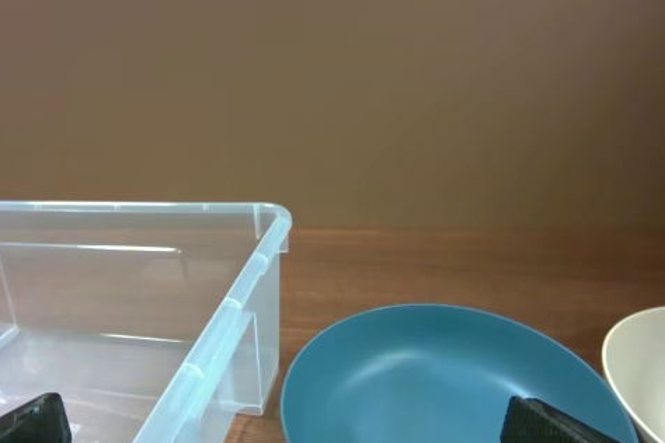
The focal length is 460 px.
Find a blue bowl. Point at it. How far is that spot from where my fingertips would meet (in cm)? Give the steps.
Where the fingertips would meet: pixel (296, 417), depth: about 9.5 cm
Blue bowl: pixel (406, 377), depth: about 35.8 cm
Ahead = object depth - fingertip depth = 35.8 - 9.5 = 26.3 cm
Right of the fingertips: about 8.6 cm
Down from the fingertips: about 6.5 cm
Total distance = sqrt(ahead^2 + right^2 + down^2) = sqrt(26.3^2 + 8.6^2 + 6.5^2) = 28.4 cm
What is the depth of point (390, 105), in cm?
55.3
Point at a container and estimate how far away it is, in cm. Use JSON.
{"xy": [97, 302], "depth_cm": 41.9}
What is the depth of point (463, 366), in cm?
35.6
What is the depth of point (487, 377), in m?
0.344
